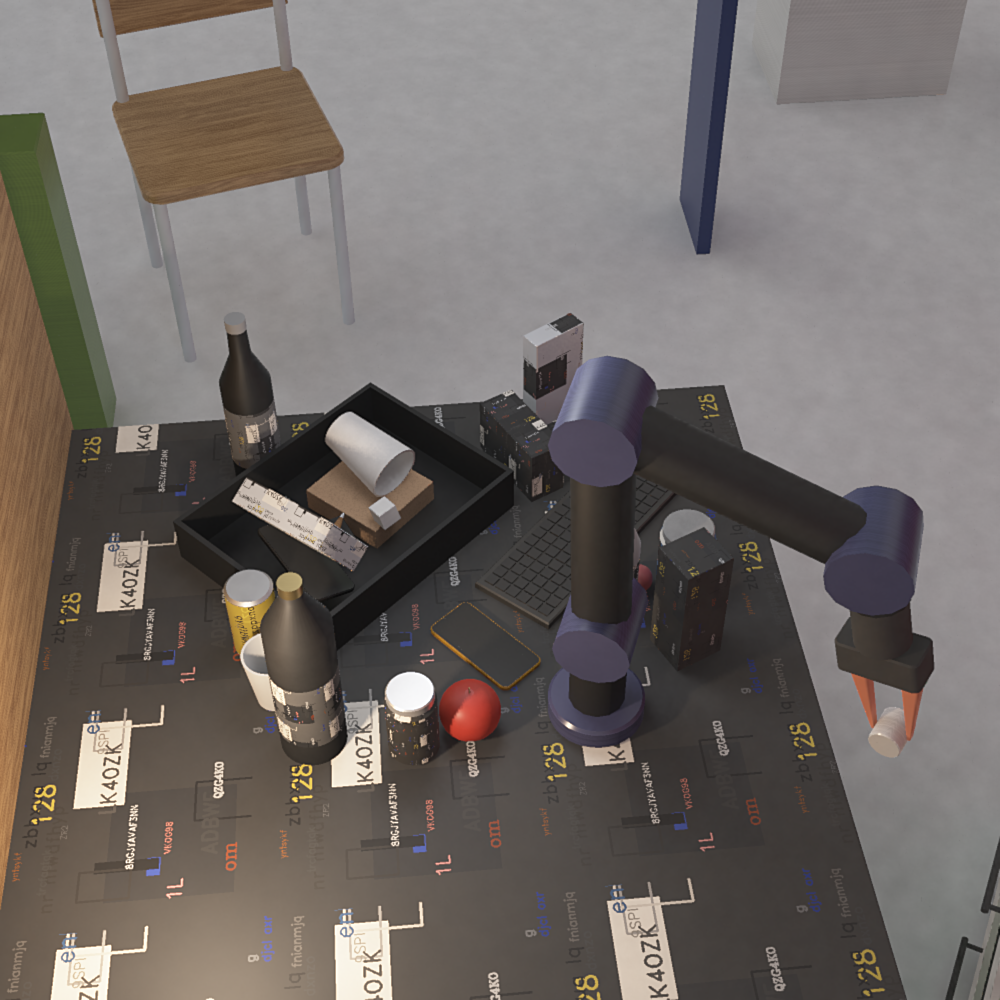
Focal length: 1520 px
**Question:** I'd like the distance from the camera to the phone near <485, 646>.
**Answer:** Around 211 centimeters

**Question:** I'd like the distance from the camera to the cup near <370, 453>.
**Answer:** Around 221 centimeters

**Question:** I'd like the distance from the camera to the spot at pixel <478, 694>.
**Answer:** Around 197 centimeters

